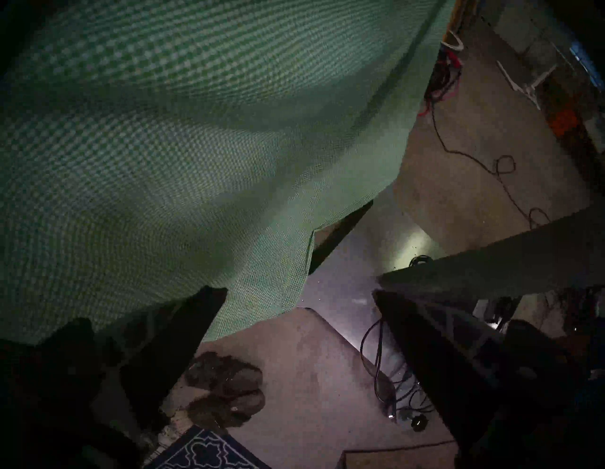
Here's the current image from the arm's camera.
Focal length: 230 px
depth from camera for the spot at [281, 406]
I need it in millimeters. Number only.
727
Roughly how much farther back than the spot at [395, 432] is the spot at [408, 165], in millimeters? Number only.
373
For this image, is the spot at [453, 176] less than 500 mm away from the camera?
No.
